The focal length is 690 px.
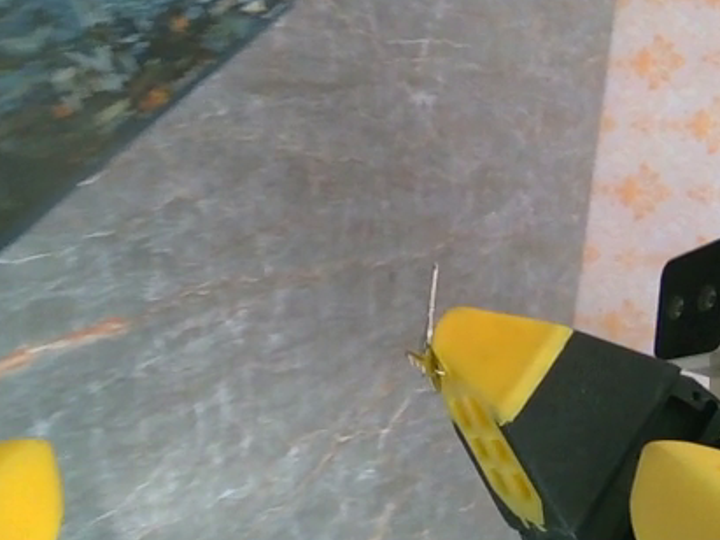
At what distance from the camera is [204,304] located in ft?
0.882

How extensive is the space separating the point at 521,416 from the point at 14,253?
0.506 ft

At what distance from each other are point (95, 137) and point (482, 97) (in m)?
0.358

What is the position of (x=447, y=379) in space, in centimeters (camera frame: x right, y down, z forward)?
(2.7, 3.3, 21.6)

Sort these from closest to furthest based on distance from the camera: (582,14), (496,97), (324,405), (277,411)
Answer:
(277,411) < (324,405) < (496,97) < (582,14)

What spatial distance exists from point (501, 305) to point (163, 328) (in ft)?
1.055

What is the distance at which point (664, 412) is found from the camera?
210 mm

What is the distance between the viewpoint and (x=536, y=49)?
1.715ft

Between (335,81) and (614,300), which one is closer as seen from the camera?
(335,81)

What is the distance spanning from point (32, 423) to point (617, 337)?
621 mm

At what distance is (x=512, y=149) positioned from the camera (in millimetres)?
505

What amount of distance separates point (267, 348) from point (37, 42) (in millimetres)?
199

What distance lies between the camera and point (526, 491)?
201mm

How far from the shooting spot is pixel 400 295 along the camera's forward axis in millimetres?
393

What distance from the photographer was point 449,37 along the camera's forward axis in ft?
1.336

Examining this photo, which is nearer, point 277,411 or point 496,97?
point 277,411

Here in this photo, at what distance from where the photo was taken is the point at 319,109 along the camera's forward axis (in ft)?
1.024

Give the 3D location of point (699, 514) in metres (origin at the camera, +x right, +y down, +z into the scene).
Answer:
(0.039, 0.028, 0.082)

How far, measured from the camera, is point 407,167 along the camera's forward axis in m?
0.384

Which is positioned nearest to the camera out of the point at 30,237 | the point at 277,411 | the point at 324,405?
the point at 30,237

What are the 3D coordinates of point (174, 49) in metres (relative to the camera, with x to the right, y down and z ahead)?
(-0.041, -0.049, 0.147)

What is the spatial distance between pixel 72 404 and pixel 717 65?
69.8cm

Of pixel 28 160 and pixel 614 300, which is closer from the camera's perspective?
pixel 28 160
